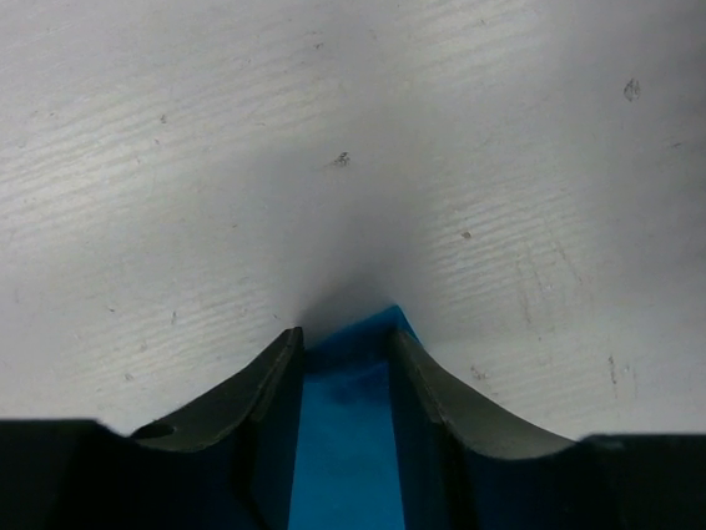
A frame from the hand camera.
Identify the one closer to the camera: the surface at (170, 385) or the surface at (640, 196). Reply in plain English. Answer: The surface at (640, 196) is nearer the lens.
Identify the one closer to the camera: the surface at (112, 402) or the surface at (479, 216). Reply in plain English. Answer: The surface at (479, 216) is nearer the lens.
Identify the one closer to the camera: the surface at (107, 263) or the surface at (377, 519). Reply in plain English. Answer: The surface at (107, 263) is nearer the lens.
What's the z-distance of the surface at (85, 157) from the camera? Reply in plain English. Answer: The depth is 13.3 cm.
